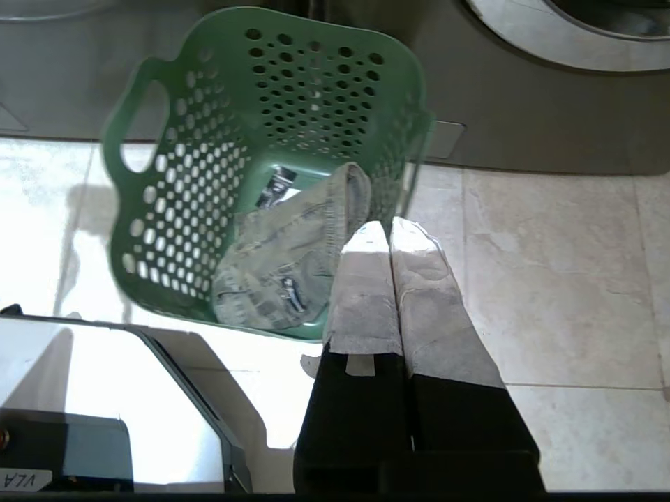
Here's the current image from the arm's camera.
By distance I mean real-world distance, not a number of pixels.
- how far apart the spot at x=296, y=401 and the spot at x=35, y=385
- Roughly 35.6 centimeters
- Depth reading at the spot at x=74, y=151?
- Roughly 79.4 centimeters
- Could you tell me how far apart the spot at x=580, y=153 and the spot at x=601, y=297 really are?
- Roughly 25.4 centimeters
